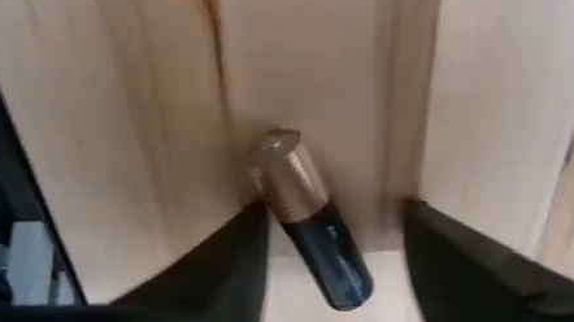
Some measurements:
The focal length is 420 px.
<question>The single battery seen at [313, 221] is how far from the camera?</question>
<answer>0.091 metres</answer>
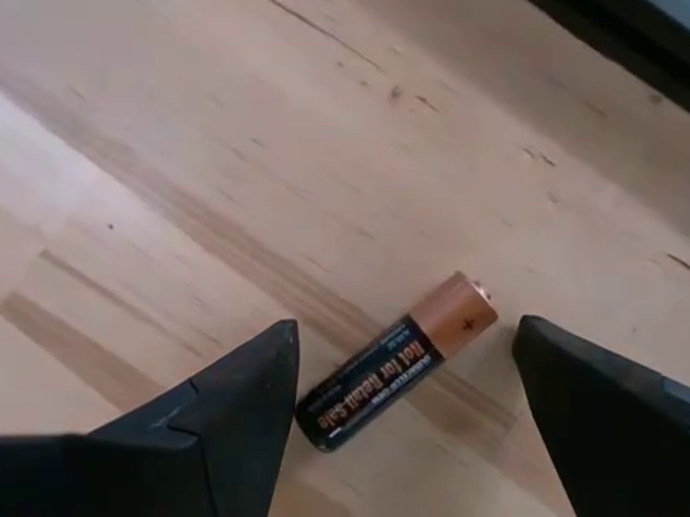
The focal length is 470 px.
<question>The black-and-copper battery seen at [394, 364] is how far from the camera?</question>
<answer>0.103 metres</answer>
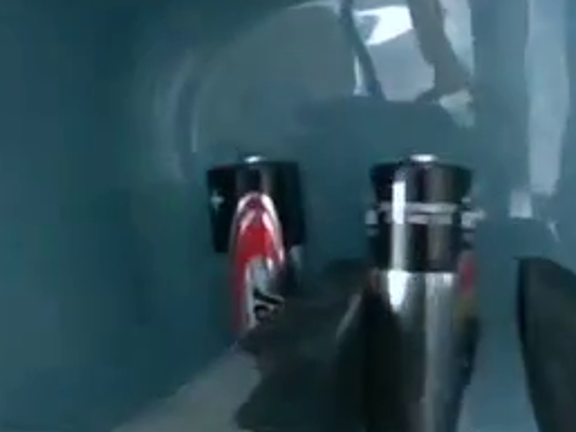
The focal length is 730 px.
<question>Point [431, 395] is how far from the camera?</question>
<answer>0.091 metres</answer>
